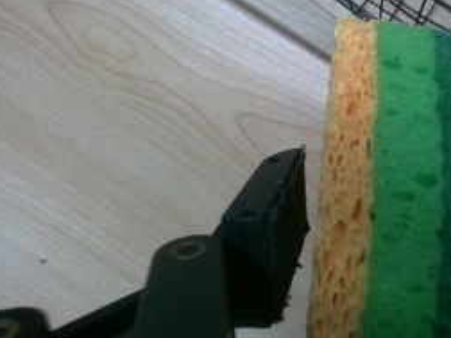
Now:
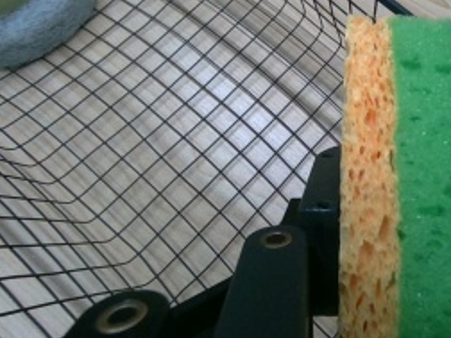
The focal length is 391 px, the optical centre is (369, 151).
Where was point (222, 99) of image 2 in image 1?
out of view
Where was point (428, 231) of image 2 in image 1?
moved
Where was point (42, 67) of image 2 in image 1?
out of view
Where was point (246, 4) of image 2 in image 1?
out of view
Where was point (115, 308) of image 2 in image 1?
on the gripper
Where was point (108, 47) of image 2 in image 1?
out of view
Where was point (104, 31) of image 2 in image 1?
out of view
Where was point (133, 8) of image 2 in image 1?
out of view
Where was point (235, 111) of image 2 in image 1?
out of view
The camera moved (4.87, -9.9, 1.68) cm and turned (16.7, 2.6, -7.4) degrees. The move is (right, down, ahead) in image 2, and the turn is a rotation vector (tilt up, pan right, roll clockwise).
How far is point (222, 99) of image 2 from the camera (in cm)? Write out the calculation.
Match in image 1: out of view, so can't triangulate
Estimated depth ≈ 19.7 cm
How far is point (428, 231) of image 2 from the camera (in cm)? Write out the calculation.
Match in image 1: it moved, so can't triangulate
Estimated depth ≈ 6.5 cm
